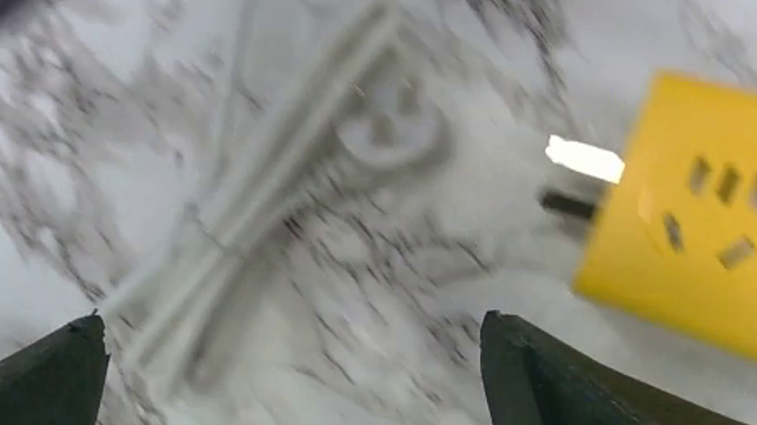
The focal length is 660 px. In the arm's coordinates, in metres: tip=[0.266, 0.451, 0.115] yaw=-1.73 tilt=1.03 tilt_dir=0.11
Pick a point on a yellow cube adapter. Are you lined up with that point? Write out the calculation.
Yellow cube adapter: at (719, 242)
Spot straight below the gripper: (420, 323)
Offset right in the image ≈ 0.089 m
Offset up in the image ≈ 0.019 m
Image right, in the arm's axes = (cos(yaw), sin(yaw)) = (cos(-1.73), sin(-1.73)) = (-0.159, -0.987)
Image up, in the arm's axes = (-sin(yaw), cos(yaw)) = (0.987, -0.159)
Move = offset right × image right + offset up × image up = 0.089 × (-0.159, -0.987) + 0.019 × (0.987, -0.159) = (0.005, -0.091) m
Goal = tip + move = (0.266, 0.451) + (0.005, -0.091) = (0.271, 0.360) m
Distance to move = √(0.005² + (-0.091)²) = 0.091 m
Lined up (within 0.02 m)? 0.091 ≥ 0.02, so no
